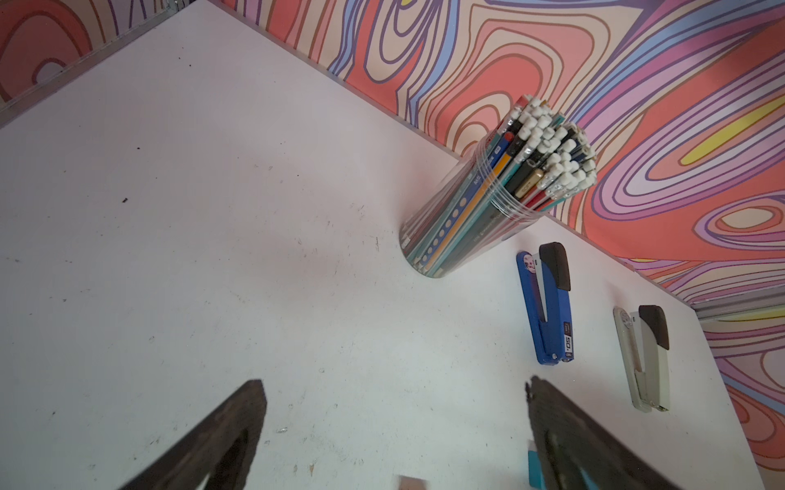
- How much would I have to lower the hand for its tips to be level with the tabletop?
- 16.1 cm
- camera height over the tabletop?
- 25.7 cm
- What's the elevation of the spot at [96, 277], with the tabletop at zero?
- 0.0 cm
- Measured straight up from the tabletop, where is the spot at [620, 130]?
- 15.1 cm
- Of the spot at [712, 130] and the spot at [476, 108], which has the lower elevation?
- the spot at [476, 108]
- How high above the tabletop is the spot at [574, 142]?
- 19.0 cm
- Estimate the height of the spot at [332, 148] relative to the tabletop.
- 0.0 cm
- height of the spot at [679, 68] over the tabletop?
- 23.1 cm
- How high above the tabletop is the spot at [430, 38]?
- 9.8 cm
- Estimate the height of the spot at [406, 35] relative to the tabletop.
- 8.4 cm
